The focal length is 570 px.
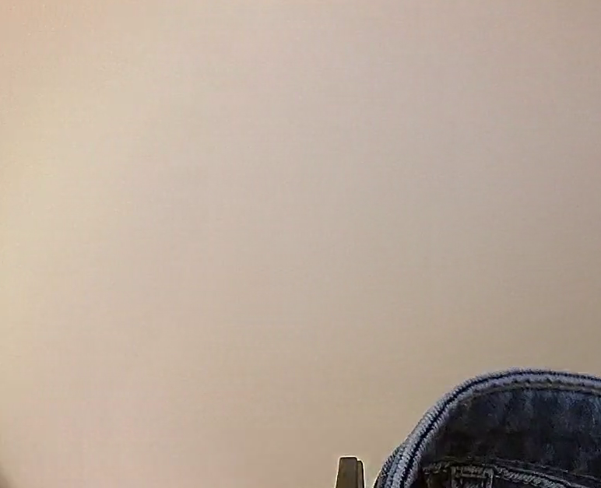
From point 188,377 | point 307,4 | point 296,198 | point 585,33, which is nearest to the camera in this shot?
point 585,33

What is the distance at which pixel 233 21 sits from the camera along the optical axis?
61.4 cm

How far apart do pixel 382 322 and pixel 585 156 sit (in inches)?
11.39

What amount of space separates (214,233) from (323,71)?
0.27 meters

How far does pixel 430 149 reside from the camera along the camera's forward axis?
1.768 ft

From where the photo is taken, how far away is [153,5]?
2.202ft

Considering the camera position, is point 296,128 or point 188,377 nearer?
point 296,128

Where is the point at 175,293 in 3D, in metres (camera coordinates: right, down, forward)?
(-0.182, 0.067, 0.831)

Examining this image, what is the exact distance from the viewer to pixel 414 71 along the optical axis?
522 millimetres

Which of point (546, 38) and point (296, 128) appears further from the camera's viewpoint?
point (296, 128)

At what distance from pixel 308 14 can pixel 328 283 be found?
299mm

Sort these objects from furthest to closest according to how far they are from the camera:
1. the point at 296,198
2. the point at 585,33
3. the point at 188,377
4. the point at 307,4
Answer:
the point at 188,377
the point at 296,198
the point at 307,4
the point at 585,33

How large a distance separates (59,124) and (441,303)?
64.9 centimetres

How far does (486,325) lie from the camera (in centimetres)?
56.7

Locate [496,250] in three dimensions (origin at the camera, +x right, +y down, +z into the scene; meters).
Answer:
(0.186, 0.003, 0.536)

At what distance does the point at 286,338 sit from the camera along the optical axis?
0.73 meters

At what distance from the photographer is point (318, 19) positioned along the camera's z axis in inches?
21.90

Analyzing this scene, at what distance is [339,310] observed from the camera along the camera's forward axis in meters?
0.67

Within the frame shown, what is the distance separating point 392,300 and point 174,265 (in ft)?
1.10

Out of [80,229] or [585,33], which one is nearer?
[585,33]

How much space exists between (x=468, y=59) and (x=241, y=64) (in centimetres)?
25.6

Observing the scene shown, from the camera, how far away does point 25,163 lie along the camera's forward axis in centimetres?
96.1

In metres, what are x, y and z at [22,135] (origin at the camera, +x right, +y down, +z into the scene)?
(-0.493, -0.205, 0.939)
